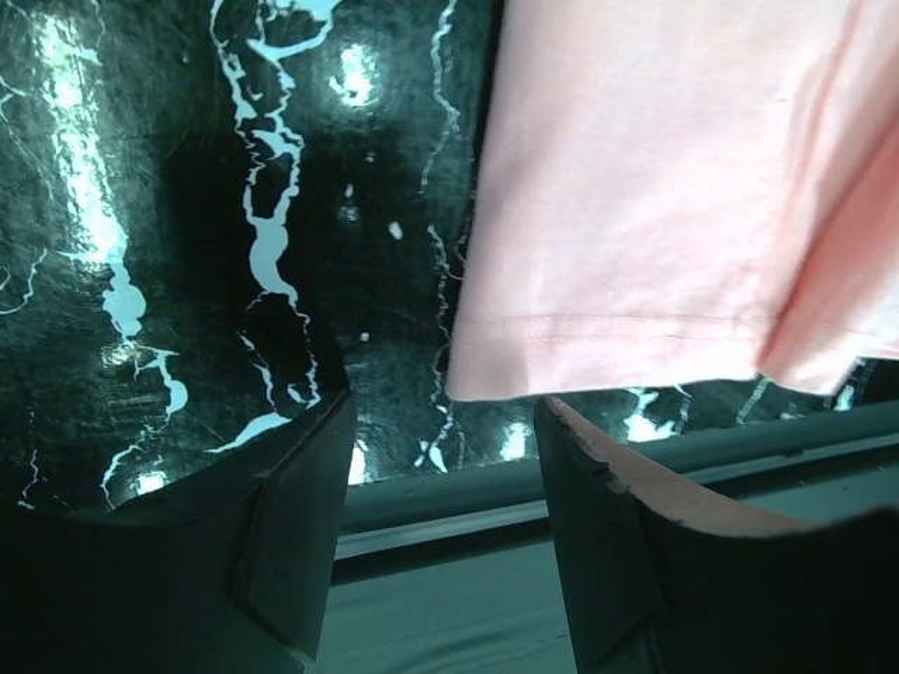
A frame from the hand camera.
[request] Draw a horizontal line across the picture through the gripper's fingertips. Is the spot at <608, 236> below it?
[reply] no
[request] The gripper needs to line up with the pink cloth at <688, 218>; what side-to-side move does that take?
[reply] 7.1 centimetres right
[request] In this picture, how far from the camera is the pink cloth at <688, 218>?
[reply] 15.9 centimetres
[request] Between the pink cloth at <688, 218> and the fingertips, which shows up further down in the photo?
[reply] the fingertips
